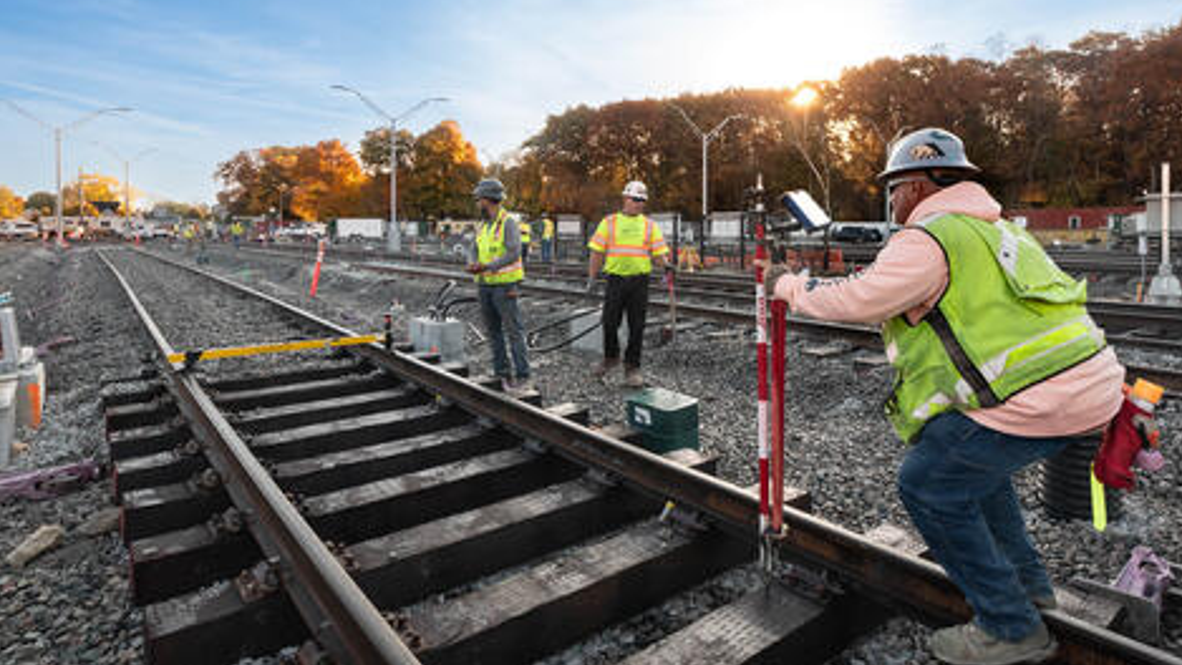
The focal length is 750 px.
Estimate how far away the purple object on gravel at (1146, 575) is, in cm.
290.4
